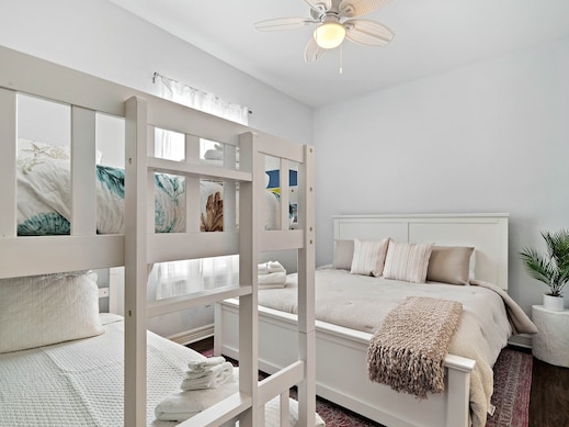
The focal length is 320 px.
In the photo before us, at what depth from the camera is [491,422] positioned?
1.79 m

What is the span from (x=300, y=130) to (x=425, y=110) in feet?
5.05

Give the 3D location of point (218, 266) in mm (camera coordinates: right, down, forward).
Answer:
(-610, 488, 2962)

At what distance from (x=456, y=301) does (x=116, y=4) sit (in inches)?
128

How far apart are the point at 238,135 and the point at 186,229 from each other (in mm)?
347

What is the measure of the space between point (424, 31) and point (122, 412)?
324 centimetres

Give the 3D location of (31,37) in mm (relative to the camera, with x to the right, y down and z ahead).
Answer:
(-1585, -1097, 1998)

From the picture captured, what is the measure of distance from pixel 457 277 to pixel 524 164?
1.28 meters

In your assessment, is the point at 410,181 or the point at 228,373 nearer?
the point at 228,373

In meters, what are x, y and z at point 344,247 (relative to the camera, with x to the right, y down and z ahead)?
(0.68, 0.38, 3.60)

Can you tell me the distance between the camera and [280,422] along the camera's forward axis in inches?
44.5

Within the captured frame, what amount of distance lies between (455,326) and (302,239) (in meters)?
1.09

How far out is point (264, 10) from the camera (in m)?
2.43

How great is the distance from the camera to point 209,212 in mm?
1091

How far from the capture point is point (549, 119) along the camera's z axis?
2.90 meters

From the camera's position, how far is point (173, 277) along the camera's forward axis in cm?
269

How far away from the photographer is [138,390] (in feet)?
2.34

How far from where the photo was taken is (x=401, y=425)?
164 cm

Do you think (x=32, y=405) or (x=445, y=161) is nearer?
(x=32, y=405)

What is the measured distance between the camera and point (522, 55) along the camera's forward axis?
3.02m

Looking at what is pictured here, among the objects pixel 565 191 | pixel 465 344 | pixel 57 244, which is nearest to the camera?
pixel 57 244

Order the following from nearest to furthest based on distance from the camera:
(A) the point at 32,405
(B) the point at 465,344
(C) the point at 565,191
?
(A) the point at 32,405, (B) the point at 465,344, (C) the point at 565,191

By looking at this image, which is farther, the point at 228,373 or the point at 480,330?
the point at 480,330
